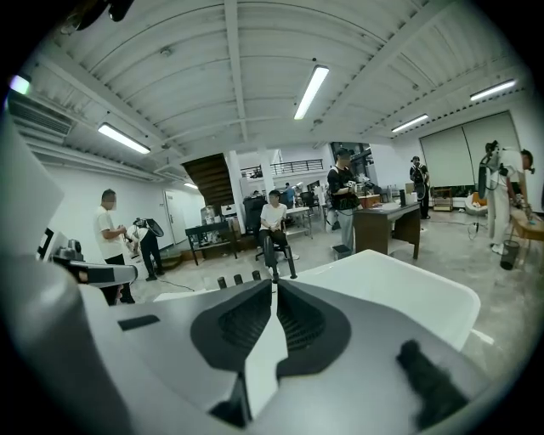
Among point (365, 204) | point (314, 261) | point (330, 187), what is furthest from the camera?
point (365, 204)

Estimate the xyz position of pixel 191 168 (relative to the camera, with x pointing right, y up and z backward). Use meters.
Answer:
(-2.620, 1.460, -3.479)

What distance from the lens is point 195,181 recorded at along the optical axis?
12.866ft

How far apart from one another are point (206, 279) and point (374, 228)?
258.8cm

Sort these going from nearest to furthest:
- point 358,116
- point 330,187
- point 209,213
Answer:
point 330,187
point 358,116
point 209,213

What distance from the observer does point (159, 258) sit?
7.531 feet

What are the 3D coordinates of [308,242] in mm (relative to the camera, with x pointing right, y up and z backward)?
(793, -647, -2927)

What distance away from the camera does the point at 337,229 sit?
336.4cm

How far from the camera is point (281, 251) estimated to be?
8.593 feet

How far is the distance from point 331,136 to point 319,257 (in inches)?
138.54

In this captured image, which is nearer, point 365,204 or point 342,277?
point 342,277

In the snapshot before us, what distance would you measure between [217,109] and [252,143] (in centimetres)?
133.1

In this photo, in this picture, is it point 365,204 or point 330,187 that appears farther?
point 365,204

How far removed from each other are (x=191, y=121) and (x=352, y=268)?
327.3 cm

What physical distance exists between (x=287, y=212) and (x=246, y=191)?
2.355 m

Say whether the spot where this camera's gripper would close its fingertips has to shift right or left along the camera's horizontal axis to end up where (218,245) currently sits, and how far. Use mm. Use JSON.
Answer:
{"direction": "left", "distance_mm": 1335}

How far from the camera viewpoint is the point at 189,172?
3549mm

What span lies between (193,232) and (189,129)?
7.417 feet

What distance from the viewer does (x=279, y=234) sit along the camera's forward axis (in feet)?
7.334

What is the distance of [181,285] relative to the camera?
179.4cm

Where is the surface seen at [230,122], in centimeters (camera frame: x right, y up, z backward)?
(-86.2, 179.2, -209.7)

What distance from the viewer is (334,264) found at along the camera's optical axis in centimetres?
76.5

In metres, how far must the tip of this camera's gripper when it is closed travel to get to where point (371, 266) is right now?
0.810

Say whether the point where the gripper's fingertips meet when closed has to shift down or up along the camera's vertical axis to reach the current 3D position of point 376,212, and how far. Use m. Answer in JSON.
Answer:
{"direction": "up", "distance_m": 0.076}

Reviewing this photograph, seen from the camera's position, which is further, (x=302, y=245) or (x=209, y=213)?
(x=209, y=213)

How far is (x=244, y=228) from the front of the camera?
3.575 meters

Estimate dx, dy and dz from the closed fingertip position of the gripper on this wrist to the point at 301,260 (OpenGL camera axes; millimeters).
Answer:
(462, -739, -2038)
